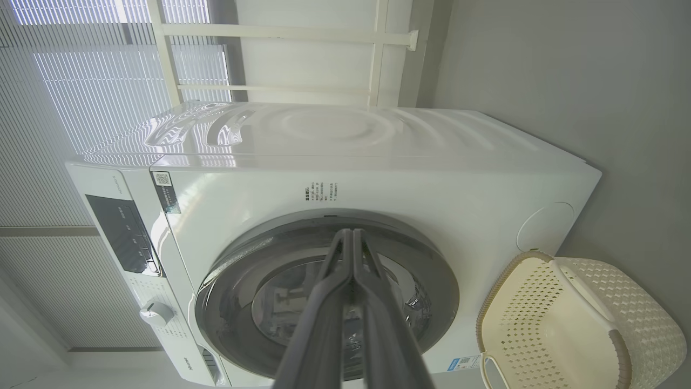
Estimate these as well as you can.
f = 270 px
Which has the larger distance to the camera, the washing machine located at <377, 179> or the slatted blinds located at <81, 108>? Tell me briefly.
It's the slatted blinds.
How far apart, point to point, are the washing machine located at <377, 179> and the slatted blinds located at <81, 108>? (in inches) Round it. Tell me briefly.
Around 62 inches, point to point.
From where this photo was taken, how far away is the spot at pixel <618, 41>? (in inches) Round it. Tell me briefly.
I'd say 16 inches.
